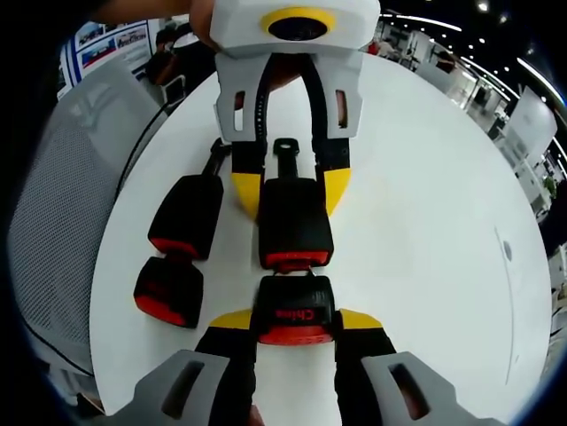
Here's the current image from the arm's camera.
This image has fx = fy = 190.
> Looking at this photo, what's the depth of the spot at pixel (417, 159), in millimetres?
234 millimetres
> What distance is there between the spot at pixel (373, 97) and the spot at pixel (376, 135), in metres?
0.192 metres
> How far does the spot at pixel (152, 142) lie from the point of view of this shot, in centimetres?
22.9 centimetres
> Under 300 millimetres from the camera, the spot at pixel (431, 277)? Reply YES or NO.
YES
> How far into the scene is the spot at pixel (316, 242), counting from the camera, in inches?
5.1 inches
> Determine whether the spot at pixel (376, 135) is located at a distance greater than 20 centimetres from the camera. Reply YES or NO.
YES
